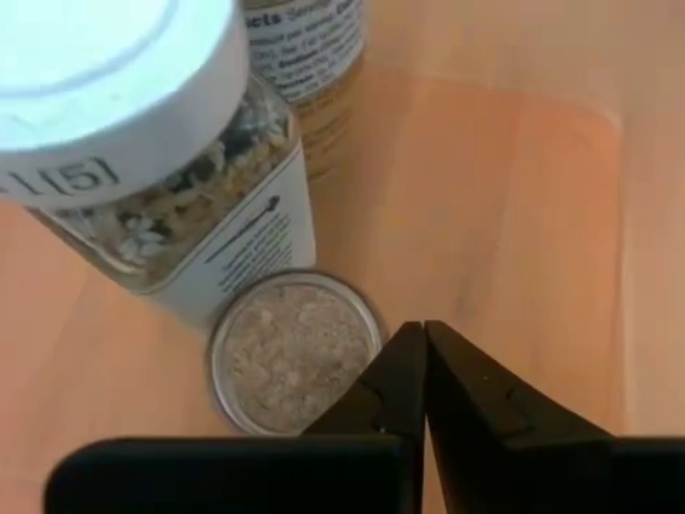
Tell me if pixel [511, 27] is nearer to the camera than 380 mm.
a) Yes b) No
a)
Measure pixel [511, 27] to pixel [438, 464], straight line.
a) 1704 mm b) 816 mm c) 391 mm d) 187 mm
d)
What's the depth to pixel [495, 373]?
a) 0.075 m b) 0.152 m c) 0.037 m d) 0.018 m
a)
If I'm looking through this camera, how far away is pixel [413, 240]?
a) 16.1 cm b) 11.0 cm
a)
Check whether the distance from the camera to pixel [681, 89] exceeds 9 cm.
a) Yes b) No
a)
